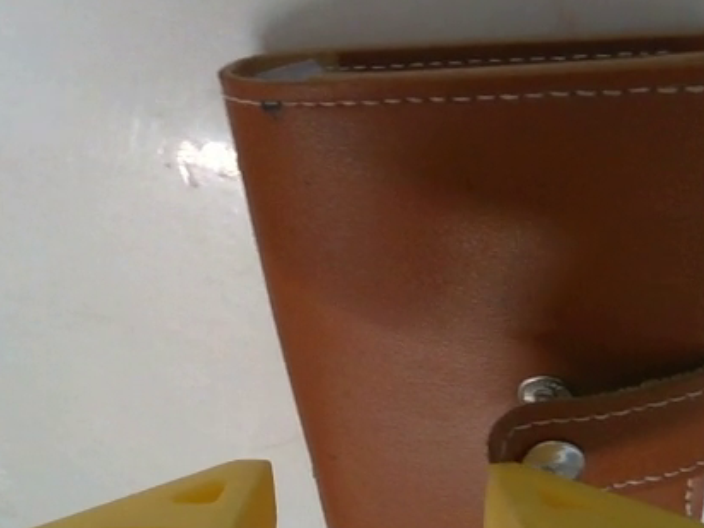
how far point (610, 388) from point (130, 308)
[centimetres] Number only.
10

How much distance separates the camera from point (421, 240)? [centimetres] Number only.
10

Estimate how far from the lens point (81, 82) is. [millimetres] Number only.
125

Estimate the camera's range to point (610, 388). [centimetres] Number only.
10

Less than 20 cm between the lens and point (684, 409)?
Yes.

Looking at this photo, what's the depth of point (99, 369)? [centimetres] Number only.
17

